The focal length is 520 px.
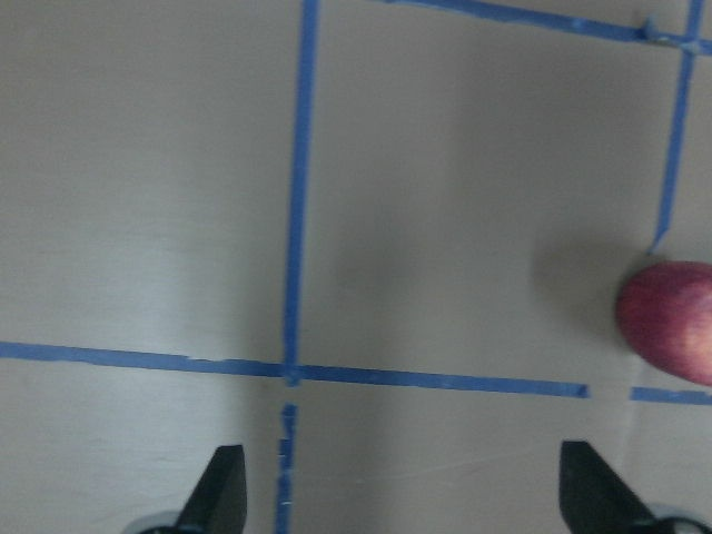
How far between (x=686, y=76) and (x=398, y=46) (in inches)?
7.35

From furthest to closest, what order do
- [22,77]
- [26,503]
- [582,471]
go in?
[26,503] > [22,77] > [582,471]

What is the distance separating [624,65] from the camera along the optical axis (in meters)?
0.322

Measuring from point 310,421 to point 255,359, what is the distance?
0.054 m

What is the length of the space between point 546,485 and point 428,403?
0.374 ft

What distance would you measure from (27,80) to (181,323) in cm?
15.8

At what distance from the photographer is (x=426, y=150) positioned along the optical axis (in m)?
0.317

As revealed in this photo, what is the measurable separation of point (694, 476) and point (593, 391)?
0.118m

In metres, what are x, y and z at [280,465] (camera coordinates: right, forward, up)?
(-0.055, 0.338, -0.129)

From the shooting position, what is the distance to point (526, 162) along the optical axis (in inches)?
12.85

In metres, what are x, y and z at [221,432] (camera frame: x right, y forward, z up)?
(-0.091, 0.329, -0.104)

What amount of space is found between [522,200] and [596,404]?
0.157 m

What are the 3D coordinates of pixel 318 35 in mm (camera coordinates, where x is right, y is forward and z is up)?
(-27, 299, 134)

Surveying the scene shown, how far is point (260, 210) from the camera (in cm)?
31.1

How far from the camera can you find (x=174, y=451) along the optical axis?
0.326 m

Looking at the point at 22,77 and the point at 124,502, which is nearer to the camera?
the point at 22,77

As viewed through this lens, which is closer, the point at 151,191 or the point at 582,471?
the point at 582,471

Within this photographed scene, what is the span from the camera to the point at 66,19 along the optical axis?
28.0 centimetres

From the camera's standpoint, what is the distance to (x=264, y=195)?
0.310 meters

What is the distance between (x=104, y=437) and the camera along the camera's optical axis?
318 mm

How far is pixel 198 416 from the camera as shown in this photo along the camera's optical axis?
325 mm

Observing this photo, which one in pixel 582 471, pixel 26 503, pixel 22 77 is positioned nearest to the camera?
pixel 582 471

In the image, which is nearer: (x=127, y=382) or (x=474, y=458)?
(x=127, y=382)
